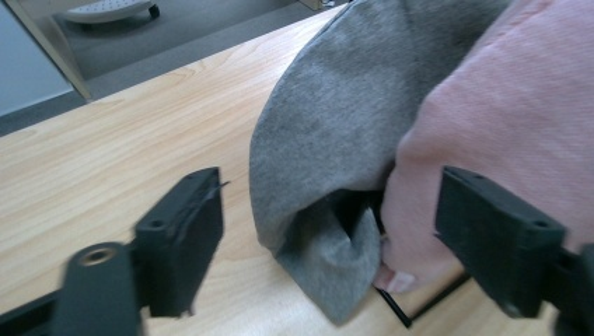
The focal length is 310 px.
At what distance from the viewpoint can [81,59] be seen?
1.35 metres

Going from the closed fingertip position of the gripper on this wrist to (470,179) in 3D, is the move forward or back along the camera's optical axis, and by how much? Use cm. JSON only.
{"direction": "back", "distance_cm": 2.8}

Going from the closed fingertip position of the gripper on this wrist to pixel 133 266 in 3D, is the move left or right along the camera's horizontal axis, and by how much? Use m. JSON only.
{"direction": "left", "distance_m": 0.044}

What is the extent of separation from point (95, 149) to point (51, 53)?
1.06m

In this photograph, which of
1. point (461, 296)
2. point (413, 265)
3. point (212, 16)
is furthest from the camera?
point (212, 16)

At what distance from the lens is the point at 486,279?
0.08 metres

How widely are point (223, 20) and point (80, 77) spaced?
69.6 cm

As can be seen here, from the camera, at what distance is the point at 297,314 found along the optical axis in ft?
0.65

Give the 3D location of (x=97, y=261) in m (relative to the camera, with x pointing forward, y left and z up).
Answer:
(0.061, 0.041, -0.019)

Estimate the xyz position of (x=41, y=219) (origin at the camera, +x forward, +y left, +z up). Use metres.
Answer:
(0.242, 0.206, -0.041)

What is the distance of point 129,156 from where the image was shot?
0.28 m

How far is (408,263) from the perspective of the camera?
0.581ft

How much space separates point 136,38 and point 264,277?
1590 mm

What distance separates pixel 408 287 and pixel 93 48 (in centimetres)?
170.1

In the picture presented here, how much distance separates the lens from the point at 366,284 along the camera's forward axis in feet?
0.63

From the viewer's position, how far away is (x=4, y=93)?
40.08 inches

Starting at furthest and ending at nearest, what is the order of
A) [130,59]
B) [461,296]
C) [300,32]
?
[130,59] > [300,32] > [461,296]

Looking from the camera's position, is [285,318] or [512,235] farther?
[285,318]

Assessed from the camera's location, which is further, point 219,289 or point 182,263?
point 219,289

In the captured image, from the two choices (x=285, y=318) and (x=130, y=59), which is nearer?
(x=285, y=318)

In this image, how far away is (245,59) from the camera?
1.180 feet

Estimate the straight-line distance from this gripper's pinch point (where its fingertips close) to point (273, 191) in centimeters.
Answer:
5.8

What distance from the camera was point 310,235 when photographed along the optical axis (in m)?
0.21

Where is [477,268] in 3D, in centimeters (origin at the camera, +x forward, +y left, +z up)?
(8.0, -4.8, -2.6)

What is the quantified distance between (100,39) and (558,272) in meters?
1.81

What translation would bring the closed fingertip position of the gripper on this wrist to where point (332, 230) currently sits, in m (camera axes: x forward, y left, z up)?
(0.092, -0.014, -0.035)

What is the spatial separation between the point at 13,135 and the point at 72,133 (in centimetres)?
5.9
